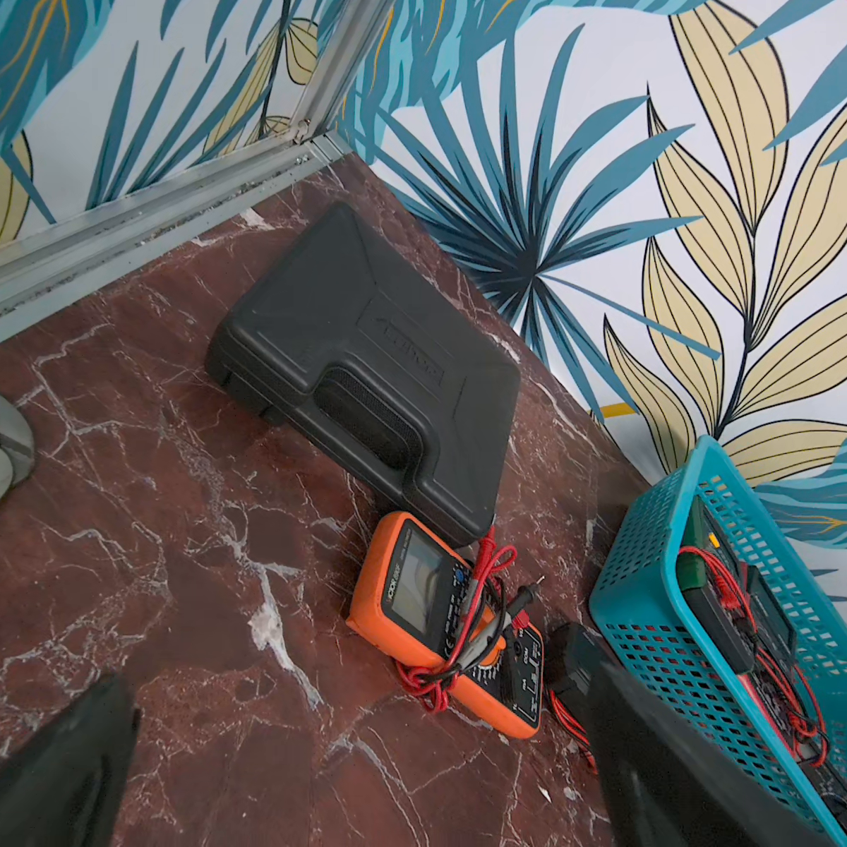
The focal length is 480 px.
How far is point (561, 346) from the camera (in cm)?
61.9
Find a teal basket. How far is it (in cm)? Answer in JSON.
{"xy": [642, 615], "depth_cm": 40.4}
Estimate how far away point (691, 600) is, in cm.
37.8
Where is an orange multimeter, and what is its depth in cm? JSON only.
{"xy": [407, 610], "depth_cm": 30.0}
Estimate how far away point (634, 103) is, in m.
0.454
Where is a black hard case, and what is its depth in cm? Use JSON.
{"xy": [341, 348], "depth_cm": 33.3}
